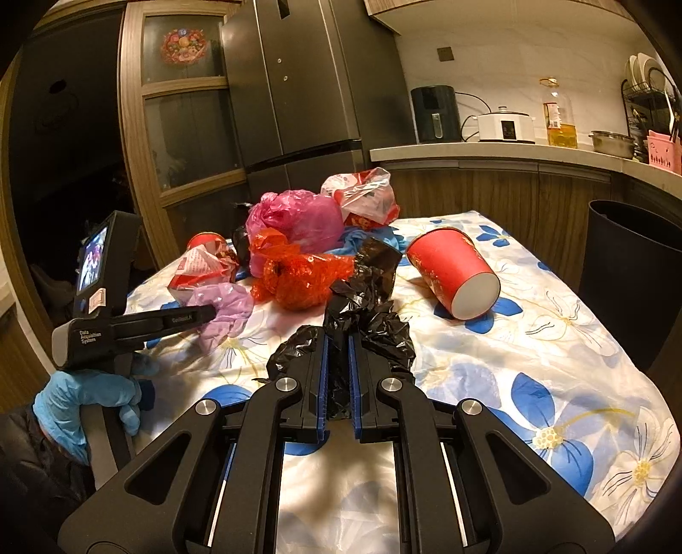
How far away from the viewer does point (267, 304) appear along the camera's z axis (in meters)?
0.290

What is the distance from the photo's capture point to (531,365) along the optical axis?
5.72 inches

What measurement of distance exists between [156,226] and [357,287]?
1.236 meters

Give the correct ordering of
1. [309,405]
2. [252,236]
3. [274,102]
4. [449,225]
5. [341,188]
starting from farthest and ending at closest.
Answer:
[274,102], [449,225], [341,188], [252,236], [309,405]

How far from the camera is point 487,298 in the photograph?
20.1 centimetres

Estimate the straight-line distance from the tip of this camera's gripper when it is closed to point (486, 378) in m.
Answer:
0.116

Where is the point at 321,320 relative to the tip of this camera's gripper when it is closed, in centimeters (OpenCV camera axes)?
(-1.7, 1.1, 12.1)

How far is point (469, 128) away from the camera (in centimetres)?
103.7

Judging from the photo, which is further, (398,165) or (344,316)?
(398,165)

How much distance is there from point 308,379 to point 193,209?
134.0 centimetres

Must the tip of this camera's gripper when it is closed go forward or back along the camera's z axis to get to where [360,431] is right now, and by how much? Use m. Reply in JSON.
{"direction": "back", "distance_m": 0.066}

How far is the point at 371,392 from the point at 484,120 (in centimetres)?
119.1

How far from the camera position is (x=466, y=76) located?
951mm

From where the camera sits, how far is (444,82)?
1.042 metres

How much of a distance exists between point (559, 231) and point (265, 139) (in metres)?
1.280

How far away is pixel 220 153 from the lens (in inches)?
49.31

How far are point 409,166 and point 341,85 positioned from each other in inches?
15.73

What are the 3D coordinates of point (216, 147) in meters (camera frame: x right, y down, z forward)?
(-0.679, -0.694, 1.224)

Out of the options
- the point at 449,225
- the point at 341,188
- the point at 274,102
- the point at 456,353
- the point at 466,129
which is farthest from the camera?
the point at 466,129

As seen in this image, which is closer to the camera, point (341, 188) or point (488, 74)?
point (341, 188)

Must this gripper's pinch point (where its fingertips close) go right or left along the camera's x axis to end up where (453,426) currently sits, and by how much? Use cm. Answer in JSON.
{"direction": "right", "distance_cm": 3.3}

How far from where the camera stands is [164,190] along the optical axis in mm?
1013

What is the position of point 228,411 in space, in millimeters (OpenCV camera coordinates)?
(-35, 45, 69)

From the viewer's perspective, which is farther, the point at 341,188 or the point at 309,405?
the point at 341,188

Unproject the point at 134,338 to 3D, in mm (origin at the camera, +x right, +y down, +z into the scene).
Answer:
(-134, 44, 128)

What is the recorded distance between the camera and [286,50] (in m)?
0.773

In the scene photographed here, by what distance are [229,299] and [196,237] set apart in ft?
0.743
